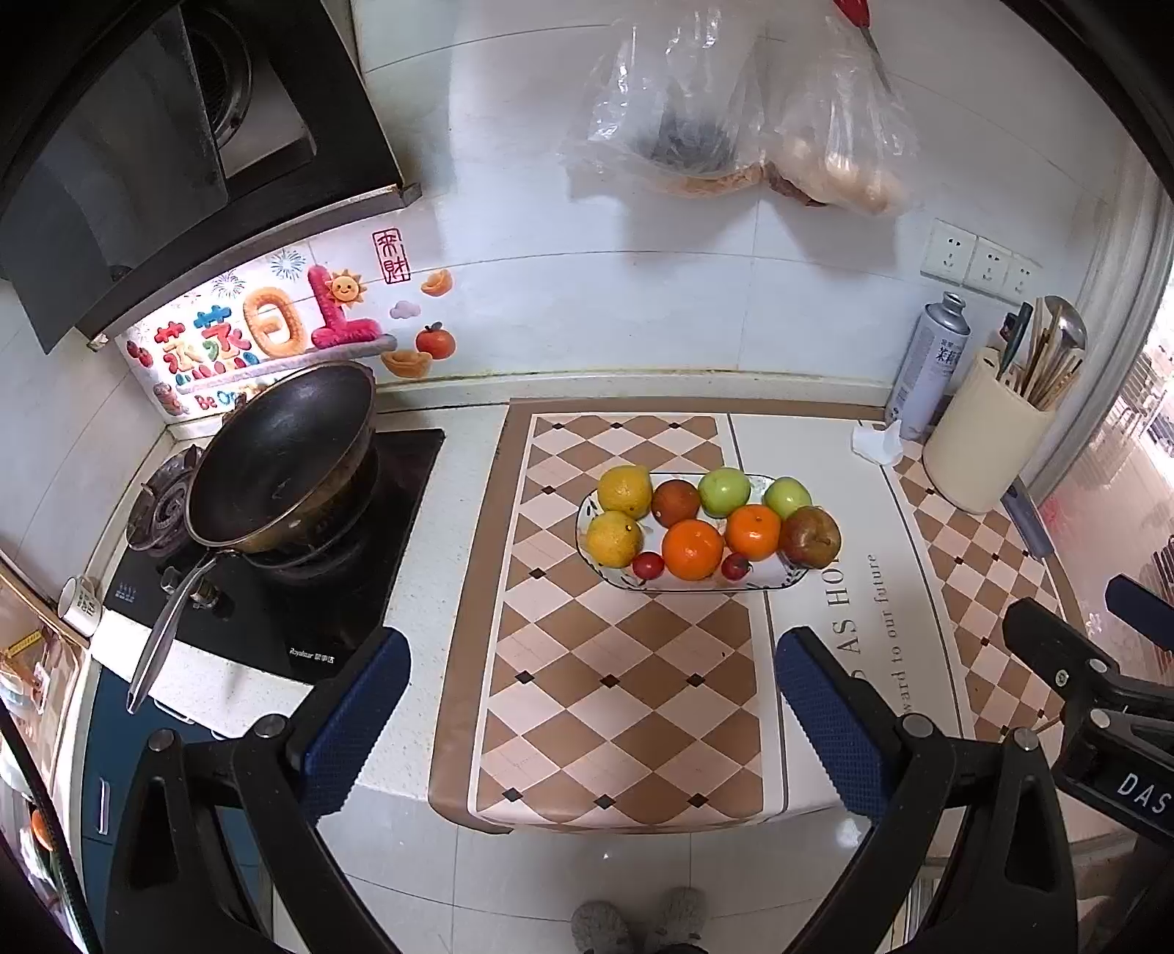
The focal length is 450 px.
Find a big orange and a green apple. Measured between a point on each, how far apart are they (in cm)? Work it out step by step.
Big orange: at (690, 548), depth ≈ 44.6 cm
Green apple: at (723, 488), depth ≈ 48.6 cm
Gap in the image plane ≈ 7.8 cm
Depth gap = 48.6 - 44.6 = 4.0 cm
Total distance = √(gap in the image plane² + depth gap²) = √(7.8² + 4.0²) = 8.8 cm
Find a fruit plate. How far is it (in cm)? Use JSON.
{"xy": [768, 574], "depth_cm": 46.4}
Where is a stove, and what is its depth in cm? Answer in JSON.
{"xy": [283, 614], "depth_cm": 46.8}
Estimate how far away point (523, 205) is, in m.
0.460
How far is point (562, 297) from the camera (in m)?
0.567
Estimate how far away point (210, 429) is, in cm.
72.9
